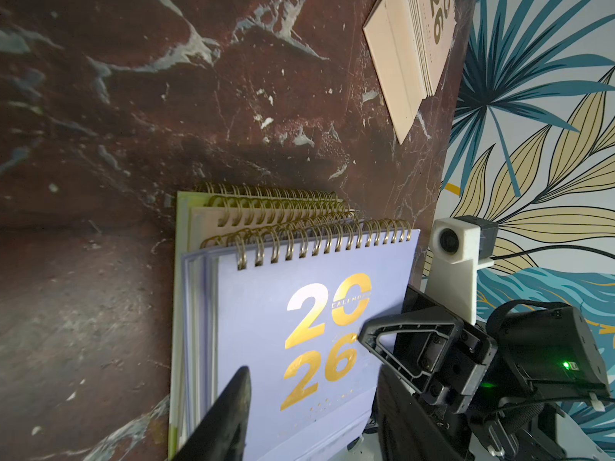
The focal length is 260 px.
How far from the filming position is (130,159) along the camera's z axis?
12.5cm

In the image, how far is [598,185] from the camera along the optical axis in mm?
453

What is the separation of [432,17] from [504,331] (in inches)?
13.43

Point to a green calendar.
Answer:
(180, 207)

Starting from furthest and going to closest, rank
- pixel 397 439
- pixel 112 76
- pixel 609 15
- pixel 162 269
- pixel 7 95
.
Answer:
pixel 609 15
pixel 162 269
pixel 112 76
pixel 7 95
pixel 397 439

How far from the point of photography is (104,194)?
0.397 feet

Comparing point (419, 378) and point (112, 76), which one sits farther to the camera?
point (419, 378)

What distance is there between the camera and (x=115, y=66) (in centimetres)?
11.5

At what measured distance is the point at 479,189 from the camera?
0.574m

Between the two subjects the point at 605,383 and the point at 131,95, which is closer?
the point at 131,95

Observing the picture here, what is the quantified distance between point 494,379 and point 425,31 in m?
0.373

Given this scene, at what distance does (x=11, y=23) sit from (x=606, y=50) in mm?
748

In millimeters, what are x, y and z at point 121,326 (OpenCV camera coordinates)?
(-97, 47, 138)

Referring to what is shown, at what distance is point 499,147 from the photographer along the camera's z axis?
1.783ft

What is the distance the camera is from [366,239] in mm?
168

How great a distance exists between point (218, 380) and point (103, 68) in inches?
5.69

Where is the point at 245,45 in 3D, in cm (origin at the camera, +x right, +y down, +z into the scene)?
(-3.7, -10.5, 15.7)

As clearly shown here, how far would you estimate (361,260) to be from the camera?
17.0 cm
